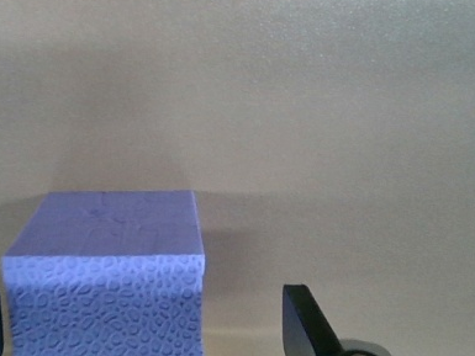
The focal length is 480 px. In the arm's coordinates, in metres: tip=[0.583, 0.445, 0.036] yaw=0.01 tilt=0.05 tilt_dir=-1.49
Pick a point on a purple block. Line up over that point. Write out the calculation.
Purple block: at (104, 267)
Spot straight below the gripper: (143, 294)
Offset right in the image ~ -0.009 m
Offset up in the image ~ 0.023 m
Image right, in the arm's axes = (cos(yaw), sin(yaw)) = (cos(0.01), sin(0.01)) = (1.000, 0.010)
Image up, in the arm's axes = (-sin(yaw), cos(yaw)) = (-0.010, 1.000)
Move = offset right * image right + offset up * image up = -0.009 * (1.000, 0.010) + 0.023 * (-0.010, 1.000) = (-0.009, 0.023) m
Target = tip + move = (0.583, 0.445) + (-0.009, 0.023) = (0.574, 0.468) m
Distance to move = sqrt((-0.009)**2 + 0.023**2) = 0.025 m
Lined up before moving (within 0.02 m)? 0.025 >= 0.02, so no
